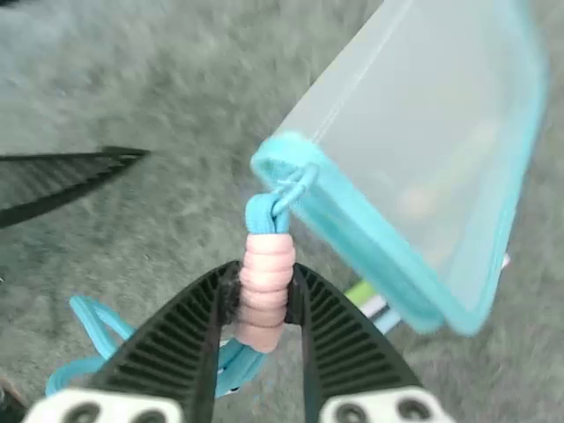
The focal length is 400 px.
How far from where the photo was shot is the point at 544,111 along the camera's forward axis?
0.29 m

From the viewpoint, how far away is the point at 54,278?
25.2 centimetres

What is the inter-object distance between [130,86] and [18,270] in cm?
13.5

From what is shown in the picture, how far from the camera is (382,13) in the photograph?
264mm

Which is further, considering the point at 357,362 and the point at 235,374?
the point at 235,374

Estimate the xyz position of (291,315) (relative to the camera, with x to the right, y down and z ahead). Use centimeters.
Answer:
(0.0, 3.4, 13.0)

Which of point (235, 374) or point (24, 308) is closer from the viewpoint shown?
point (235, 374)

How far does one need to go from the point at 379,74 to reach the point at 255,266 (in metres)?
0.18

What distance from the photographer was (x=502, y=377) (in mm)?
291

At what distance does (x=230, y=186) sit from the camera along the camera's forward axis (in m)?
0.26

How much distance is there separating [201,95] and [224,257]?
106 mm

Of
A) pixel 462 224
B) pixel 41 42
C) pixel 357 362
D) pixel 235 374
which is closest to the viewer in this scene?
pixel 357 362

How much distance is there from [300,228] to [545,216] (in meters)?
0.18

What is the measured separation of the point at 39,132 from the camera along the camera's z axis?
245 millimetres

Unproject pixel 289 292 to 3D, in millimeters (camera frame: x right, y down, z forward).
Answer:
(0, 26, 130)

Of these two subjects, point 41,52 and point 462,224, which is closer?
point 41,52

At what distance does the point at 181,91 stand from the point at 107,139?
0.180 ft

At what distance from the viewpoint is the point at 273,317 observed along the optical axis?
127mm

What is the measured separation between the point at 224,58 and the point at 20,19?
123 mm

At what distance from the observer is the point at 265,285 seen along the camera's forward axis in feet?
0.41

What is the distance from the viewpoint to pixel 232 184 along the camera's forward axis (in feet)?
0.86

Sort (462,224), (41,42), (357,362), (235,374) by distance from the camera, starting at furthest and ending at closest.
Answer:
1. (462,224)
2. (41,42)
3. (235,374)
4. (357,362)

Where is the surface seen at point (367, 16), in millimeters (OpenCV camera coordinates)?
(51, -129, 264)
